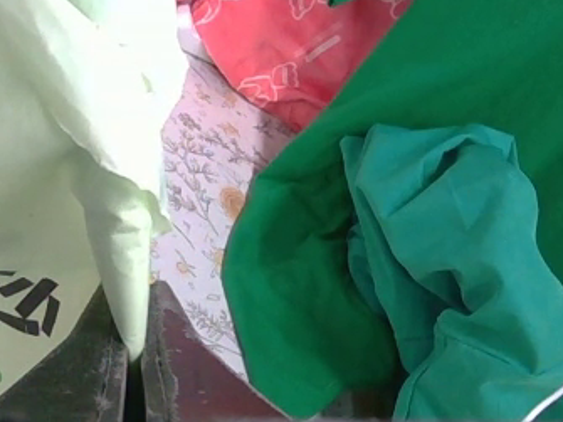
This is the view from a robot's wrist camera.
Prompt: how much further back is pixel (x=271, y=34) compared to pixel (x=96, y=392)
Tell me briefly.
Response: Approximately 0.574 m.

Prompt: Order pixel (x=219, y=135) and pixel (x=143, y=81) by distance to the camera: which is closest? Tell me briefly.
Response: The closer one is pixel (x=143, y=81).

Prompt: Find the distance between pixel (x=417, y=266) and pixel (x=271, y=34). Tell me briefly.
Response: Around 0.304 m.

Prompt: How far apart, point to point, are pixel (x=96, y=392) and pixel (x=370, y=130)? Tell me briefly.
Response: Looks like 0.483 m.

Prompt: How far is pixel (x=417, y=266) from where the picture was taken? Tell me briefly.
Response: Around 0.437 m.

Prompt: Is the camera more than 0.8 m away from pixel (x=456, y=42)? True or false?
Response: False.

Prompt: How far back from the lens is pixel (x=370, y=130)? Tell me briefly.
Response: I'd say 0.552 m.

